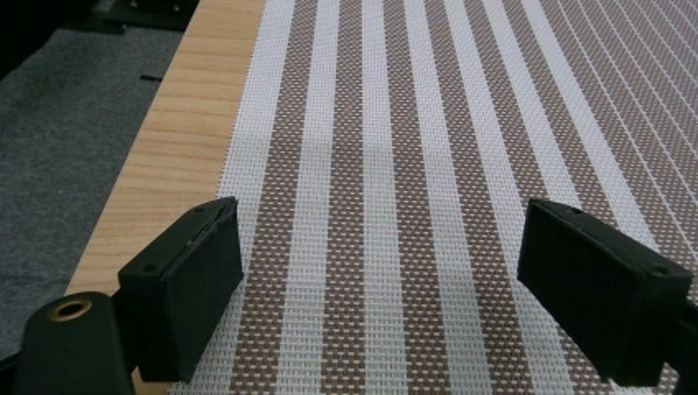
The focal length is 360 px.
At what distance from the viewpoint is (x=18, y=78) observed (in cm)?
100.0

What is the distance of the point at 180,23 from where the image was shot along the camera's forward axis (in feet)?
3.773

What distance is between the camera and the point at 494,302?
10.6 cm

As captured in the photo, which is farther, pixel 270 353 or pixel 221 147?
pixel 221 147

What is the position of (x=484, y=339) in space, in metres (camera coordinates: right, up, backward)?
(0.038, -0.040, -0.099)

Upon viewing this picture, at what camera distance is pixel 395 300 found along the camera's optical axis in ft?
0.339

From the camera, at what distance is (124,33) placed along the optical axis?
1139 millimetres

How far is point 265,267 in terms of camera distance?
0.105 m

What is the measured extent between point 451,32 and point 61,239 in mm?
898

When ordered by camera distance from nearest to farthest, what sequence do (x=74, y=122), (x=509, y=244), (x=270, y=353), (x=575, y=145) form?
(x=270, y=353) → (x=509, y=244) → (x=575, y=145) → (x=74, y=122)

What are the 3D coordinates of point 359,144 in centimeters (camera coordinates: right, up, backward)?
(0.4, 2.0, -13.3)

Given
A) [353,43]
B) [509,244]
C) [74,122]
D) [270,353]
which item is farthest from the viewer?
[74,122]

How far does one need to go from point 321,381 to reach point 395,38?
0.490 feet

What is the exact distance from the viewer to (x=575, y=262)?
0.074 metres

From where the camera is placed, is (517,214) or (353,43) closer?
(517,214)

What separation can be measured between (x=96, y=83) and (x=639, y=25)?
1225 millimetres

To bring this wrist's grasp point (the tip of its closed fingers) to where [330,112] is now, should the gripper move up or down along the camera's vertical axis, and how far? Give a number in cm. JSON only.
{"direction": "up", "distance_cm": 4.1}

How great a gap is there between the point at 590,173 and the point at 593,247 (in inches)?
3.25

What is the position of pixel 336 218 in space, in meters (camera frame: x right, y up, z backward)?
(-0.004, -0.007, -0.116)

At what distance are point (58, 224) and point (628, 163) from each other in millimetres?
980

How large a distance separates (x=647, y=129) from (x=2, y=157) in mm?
1191

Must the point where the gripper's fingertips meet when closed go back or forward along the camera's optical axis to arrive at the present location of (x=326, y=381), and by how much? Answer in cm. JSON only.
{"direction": "back", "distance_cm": 2.3}

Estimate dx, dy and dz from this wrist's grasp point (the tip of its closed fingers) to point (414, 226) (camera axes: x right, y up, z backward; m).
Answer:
(0.012, -0.002, -0.003)

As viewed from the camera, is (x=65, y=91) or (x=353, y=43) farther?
(x=65, y=91)

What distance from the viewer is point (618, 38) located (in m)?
0.189

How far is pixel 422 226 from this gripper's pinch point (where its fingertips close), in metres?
0.015

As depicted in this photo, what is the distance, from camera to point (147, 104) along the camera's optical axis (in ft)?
3.229
